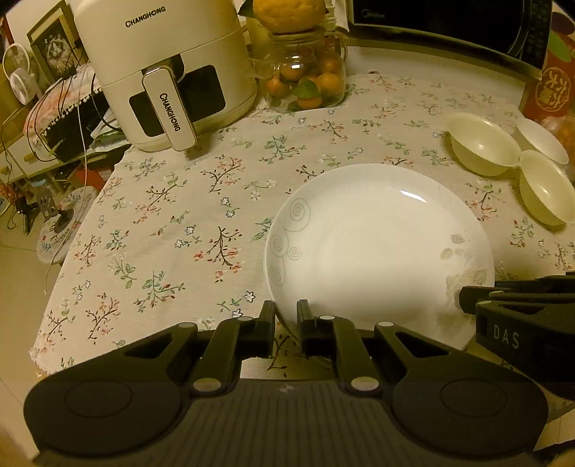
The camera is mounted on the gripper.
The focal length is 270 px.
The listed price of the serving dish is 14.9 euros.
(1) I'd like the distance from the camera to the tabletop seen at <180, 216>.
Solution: ~28.5 cm
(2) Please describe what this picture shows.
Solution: A black gripper is positioned over a large white dish on a table with a floral covering, with a cream-coloured appliance, a glass jar and several small bowls nearby.
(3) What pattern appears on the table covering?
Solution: Small flowers and leafy sprigs
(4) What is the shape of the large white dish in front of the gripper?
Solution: Round
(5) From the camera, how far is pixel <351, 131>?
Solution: ~32.8 cm
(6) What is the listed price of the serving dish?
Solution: The listed price of the serving dish is 14.9 euros.
